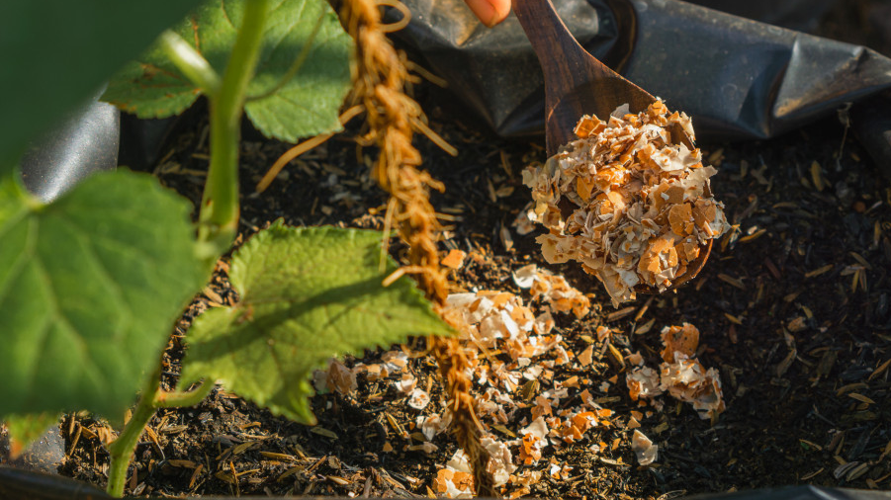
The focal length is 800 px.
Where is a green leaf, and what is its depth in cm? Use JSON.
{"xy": [302, 314], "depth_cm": 30.6}
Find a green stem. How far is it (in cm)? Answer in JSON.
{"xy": [228, 131], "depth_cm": 25.6}
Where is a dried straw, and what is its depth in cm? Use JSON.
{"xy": [410, 190], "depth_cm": 30.4}
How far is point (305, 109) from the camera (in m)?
0.322
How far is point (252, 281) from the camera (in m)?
0.323
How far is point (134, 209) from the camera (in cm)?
24.4
